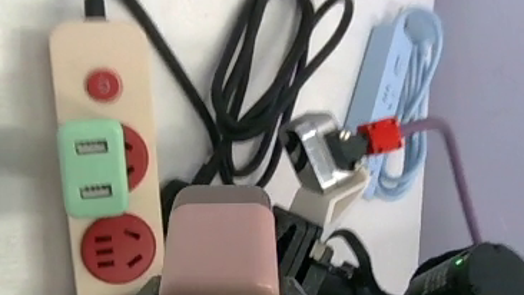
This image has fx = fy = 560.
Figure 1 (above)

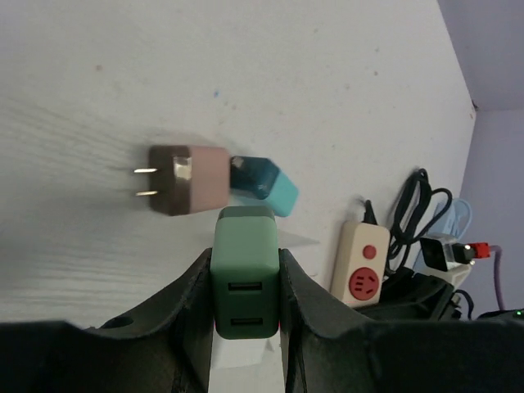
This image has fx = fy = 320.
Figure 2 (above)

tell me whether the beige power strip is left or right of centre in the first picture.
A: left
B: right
A
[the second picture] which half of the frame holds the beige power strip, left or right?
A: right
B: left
A
